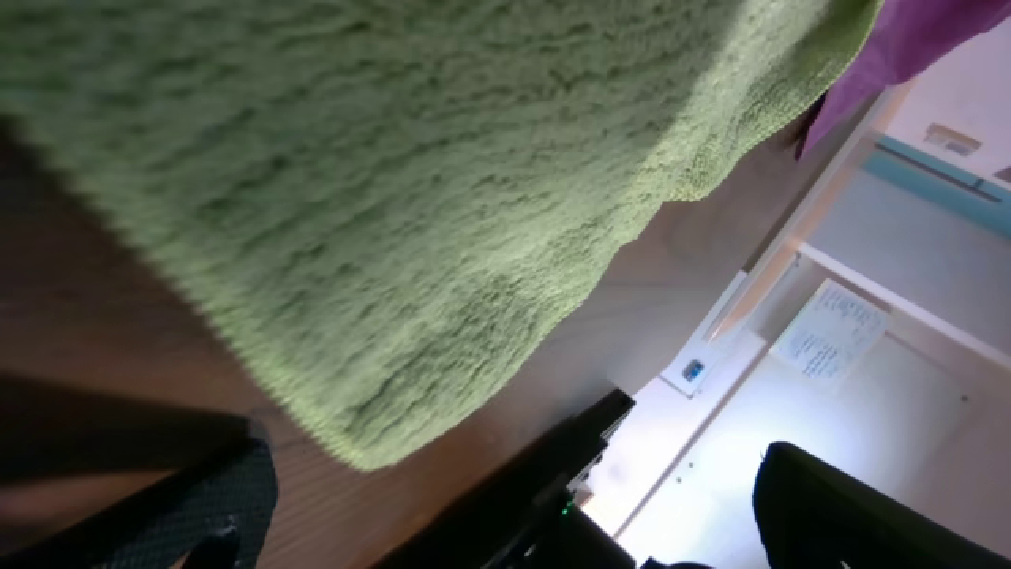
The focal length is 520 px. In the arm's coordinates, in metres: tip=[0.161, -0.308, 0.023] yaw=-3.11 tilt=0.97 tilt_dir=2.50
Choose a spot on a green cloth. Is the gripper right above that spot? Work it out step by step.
Green cloth: at (381, 168)
Spot straight below the gripper: (392, 364)
Gap right in the image ≈ 0.010 m (as if seen from straight overhead; perspective puts the point's pixel left of the landing spot)
Gap up in the image ≈ 0.046 m
Image right, in the arm's axes = (cos(yaw), sin(yaw)) = (cos(-3.11), sin(-3.11)) = (-1.000, -0.032)
Image up, in the arm's axes = (-sin(yaw), cos(yaw)) = (0.032, -1.000)
Move = gap right × image right + gap up × image up = 0.010 × (-1.000, -0.032) + 0.046 × (0.032, -1.000) = (-0.009, -0.046) m
New position = tip + move = (0.161, -0.308) + (-0.009, -0.046) = (0.152, -0.354) m
Distance to move = √((-0.009)² + (-0.046)²) = 0.047 m
Lined up (within 0.02 m)? 0.047 ≥ 0.02, so no
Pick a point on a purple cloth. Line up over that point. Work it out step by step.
Purple cloth: at (921, 26)
Spot straight below the gripper: (392, 364)
Gap right in the image ≈ 0.418 m
Gap up in the image ≈ -0.093 m (as if seen from straight overhead; perspective puts the point's pixel above the landing spot)
Image right, in the arm's axes = (cos(yaw), sin(yaw)) = (cos(-3.11), sin(-3.11)) = (-1.000, -0.032)
Image up, in the arm's axes = (-sin(yaw), cos(yaw)) = (0.032, -1.000)
Move = gap right × image right + gap up × image up = 0.418 × (-1.000, -0.032) + (-0.093) × (0.032, -1.000) = (-0.421, 0.080) m
New position = tip + move = (0.161, -0.308) + (-0.421, 0.080) = (-0.260, -0.228) m
Distance to move = √((-0.421)² + 0.080²) = 0.429 m
Lined up before the move (within 0.02 m)? 0.429 ≥ 0.02, so no
